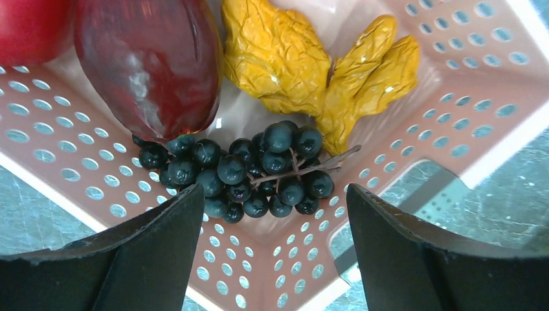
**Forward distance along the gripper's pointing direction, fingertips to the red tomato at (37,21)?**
around 2.1 inches

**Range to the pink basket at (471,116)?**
around 6.4 inches

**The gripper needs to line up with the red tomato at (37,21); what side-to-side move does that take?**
left 4.4 inches

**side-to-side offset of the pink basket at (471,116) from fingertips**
right 4.5 inches

